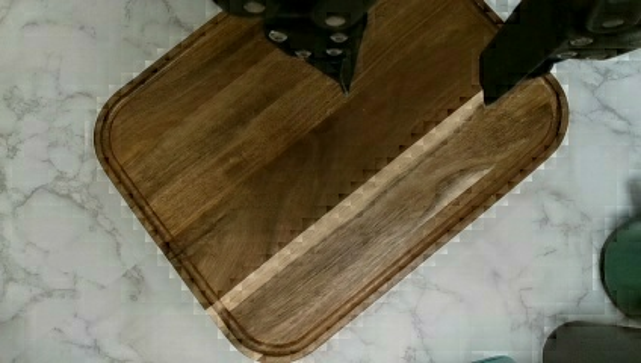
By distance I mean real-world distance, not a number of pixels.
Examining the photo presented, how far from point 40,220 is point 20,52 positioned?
0.590 feet

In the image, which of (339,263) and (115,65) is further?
(115,65)

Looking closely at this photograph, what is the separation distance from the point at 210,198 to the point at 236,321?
0.381ft

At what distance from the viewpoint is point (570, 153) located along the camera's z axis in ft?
1.498

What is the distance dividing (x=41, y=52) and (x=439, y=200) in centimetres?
43.5

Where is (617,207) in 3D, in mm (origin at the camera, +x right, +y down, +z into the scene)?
(278, 30, 448)

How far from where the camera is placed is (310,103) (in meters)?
0.459

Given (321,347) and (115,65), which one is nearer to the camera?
(321,347)

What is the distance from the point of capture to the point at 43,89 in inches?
18.98

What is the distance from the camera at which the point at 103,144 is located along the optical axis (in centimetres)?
46.7

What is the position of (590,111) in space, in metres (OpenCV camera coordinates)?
(0.260, -0.065, 0.462)

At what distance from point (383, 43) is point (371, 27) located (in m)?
0.021

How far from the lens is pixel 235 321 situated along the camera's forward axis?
1.399ft

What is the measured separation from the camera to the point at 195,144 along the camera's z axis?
0.457 metres

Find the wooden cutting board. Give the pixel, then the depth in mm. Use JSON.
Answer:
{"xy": [303, 197], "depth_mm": 443}

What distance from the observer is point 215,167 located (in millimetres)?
451

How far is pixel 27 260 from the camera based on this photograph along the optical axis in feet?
1.495
